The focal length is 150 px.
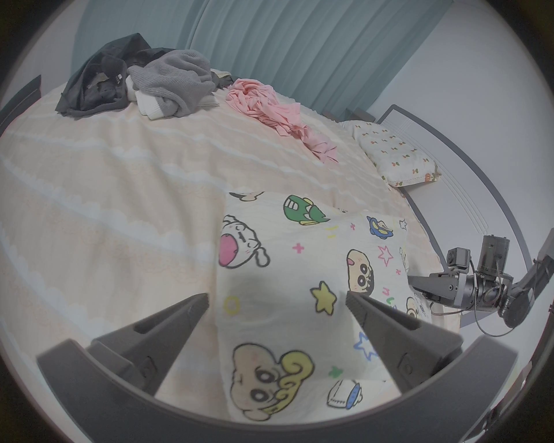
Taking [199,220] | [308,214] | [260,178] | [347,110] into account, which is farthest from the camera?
[347,110]

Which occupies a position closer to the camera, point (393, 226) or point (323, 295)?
point (323, 295)

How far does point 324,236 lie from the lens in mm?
115

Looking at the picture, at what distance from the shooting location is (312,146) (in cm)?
32.4

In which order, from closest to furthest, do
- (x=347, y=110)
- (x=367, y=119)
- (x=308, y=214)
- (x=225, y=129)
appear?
(x=308, y=214), (x=225, y=129), (x=367, y=119), (x=347, y=110)

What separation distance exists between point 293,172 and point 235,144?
10.0 cm

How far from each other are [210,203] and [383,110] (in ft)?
5.318

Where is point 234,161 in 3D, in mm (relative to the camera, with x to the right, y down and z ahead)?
(-53, -76, 180)

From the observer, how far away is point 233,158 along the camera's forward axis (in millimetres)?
184

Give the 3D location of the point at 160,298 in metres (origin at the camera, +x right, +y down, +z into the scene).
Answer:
(-0.075, 0.050, 0.076)

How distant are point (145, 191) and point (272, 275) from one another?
12.9 centimetres

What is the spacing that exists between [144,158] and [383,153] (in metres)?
0.925

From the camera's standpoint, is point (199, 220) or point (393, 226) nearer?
point (199, 220)

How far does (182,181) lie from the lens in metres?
0.129

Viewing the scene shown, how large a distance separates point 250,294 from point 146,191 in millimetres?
124

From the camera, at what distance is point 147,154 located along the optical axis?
12.2 cm

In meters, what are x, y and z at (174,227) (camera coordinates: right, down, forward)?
(-0.080, 0.005, 0.104)

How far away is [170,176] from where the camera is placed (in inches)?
4.92

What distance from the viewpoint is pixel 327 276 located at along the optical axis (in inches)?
3.76

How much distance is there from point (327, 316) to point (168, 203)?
147 mm

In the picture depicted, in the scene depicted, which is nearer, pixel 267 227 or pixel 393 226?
pixel 267 227

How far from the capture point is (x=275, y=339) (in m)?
0.063

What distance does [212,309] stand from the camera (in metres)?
0.088
